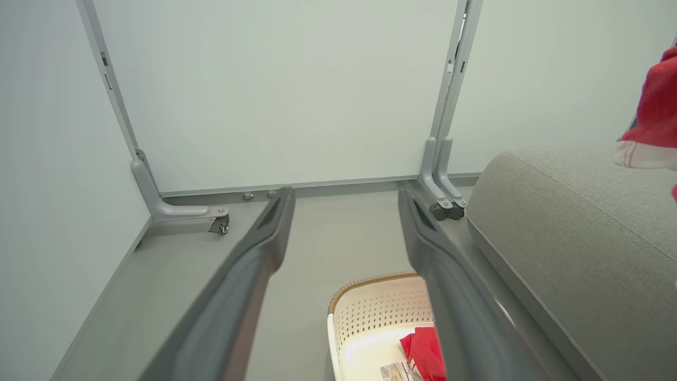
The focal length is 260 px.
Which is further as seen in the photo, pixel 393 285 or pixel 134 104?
pixel 134 104

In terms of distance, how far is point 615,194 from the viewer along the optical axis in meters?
0.444

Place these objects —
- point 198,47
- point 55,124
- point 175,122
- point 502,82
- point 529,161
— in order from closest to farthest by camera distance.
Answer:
1. point 55,124
2. point 529,161
3. point 198,47
4. point 175,122
5. point 502,82

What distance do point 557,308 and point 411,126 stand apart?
647mm

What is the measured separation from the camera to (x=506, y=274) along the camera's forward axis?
2.022 ft

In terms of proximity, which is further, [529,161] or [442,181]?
[442,181]

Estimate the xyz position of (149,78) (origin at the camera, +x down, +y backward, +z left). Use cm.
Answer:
(-27.6, -68.1, 51.5)

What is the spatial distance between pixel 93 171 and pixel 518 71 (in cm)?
125.4

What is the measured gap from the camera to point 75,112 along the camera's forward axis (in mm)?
474

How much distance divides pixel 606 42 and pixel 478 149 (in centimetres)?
58.2

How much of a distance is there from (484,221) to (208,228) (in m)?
0.811

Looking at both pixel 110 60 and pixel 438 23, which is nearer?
pixel 110 60

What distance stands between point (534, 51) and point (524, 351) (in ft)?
3.717

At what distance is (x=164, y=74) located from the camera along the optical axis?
2.248 ft

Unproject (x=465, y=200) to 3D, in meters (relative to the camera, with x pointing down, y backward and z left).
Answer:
(0.075, -0.953, -0.465)

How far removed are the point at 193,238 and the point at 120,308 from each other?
0.826 feet

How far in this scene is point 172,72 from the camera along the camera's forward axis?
68.6 cm

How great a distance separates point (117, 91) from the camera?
66.1 cm

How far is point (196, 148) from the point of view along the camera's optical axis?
807 mm

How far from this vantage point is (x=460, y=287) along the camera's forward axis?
6.4cm

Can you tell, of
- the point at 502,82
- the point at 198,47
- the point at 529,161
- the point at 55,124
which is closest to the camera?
the point at 55,124

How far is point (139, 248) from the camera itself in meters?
0.745

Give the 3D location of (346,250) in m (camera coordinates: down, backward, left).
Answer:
(0.210, -0.781, -0.019)
